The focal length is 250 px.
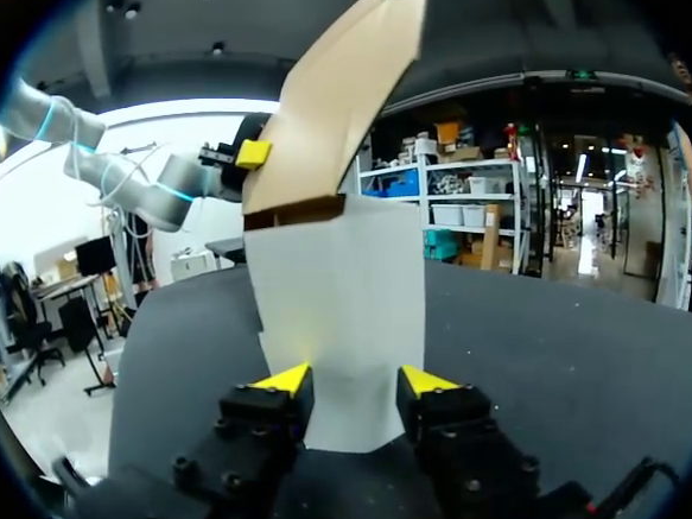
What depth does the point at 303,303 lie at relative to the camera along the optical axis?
104 millimetres

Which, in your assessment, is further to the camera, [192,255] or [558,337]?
[192,255]

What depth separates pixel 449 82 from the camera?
2406mm

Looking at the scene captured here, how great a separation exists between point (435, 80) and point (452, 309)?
3.341 m

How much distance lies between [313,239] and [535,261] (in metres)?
2.877

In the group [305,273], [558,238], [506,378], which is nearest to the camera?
[305,273]

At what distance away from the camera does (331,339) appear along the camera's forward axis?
0.336ft

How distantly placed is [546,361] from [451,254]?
2.625 metres

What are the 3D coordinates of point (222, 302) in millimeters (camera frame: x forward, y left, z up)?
(420, 231, -77)

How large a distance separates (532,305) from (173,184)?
655 millimetres

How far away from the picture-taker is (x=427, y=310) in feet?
1.101

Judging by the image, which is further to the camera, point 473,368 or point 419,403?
point 473,368

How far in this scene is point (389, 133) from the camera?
371.7 cm

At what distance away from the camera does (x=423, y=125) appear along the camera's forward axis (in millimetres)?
3323

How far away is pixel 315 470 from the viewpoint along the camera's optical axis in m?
0.106

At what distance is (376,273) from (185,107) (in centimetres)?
345.3

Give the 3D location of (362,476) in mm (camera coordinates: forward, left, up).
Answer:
(100, -8, -122)

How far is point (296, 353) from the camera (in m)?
0.111

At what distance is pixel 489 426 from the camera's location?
56 millimetres

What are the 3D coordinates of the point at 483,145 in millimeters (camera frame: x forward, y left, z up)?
(2103, -1413, 1206)

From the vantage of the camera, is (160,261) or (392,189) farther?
(392,189)

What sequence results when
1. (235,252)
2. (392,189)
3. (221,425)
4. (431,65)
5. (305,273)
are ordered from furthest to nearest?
(392,189) > (431,65) > (235,252) > (305,273) > (221,425)

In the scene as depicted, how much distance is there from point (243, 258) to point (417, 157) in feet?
8.036
